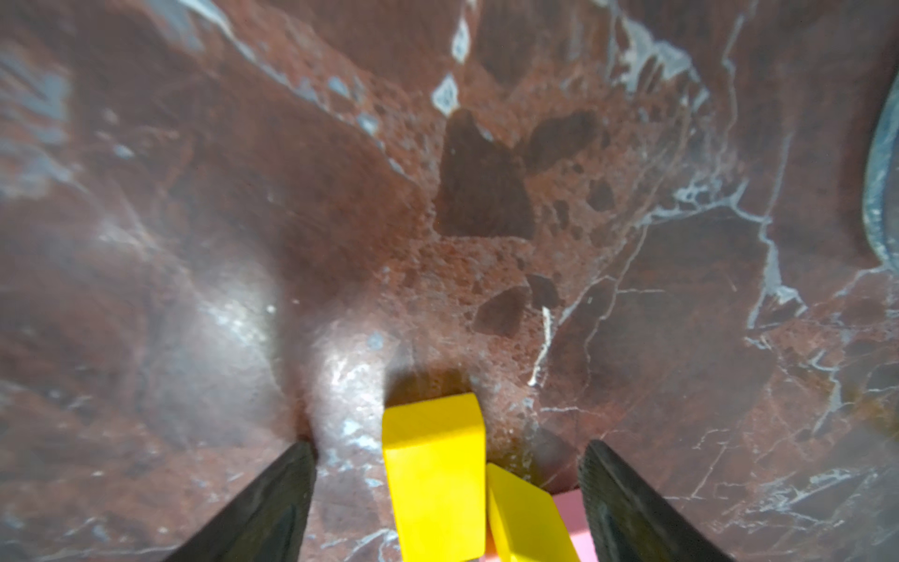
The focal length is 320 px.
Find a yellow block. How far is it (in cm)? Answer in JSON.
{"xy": [432, 434], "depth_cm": 8.6}
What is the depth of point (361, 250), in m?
0.076
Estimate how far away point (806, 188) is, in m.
0.091
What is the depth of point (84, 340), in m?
0.073
